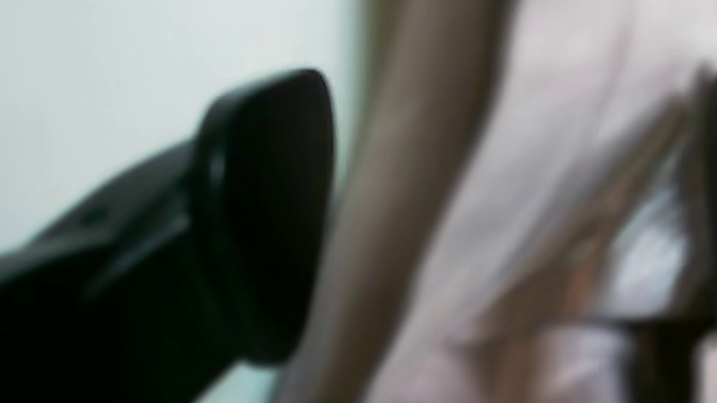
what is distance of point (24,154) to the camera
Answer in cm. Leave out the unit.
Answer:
12.7
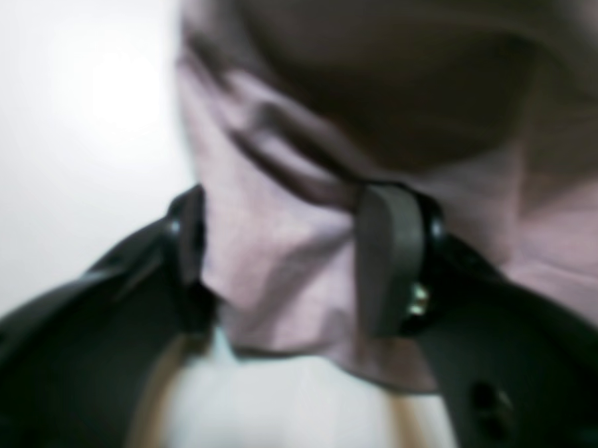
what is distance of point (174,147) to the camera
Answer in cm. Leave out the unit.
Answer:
10.9
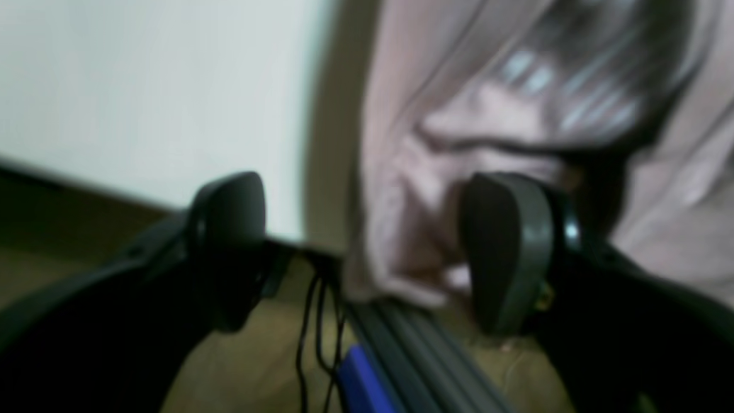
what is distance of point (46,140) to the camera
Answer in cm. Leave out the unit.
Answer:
9.1
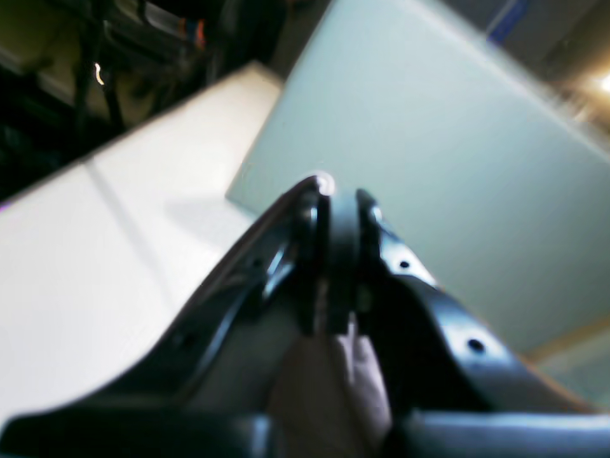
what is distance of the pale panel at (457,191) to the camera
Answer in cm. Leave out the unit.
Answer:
58.1
